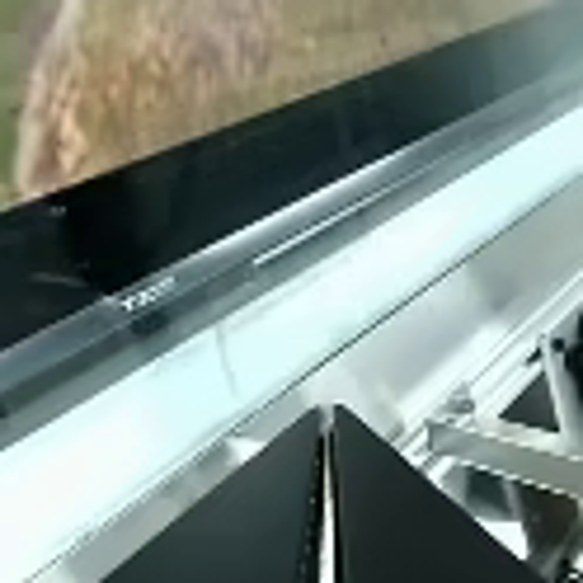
(1) In terms of distance from the camera, does the spot at (289, 406) exceed the spot at (561, 138)? Answer yes or no.
Solution: No.
(2) Can you tell me which is farther away, the spot at (265, 7) or the spot at (25, 373)?
Solution: The spot at (265, 7).
(3) farther from camera: the spot at (387, 152) or the spot at (228, 463)?
Solution: The spot at (387, 152).
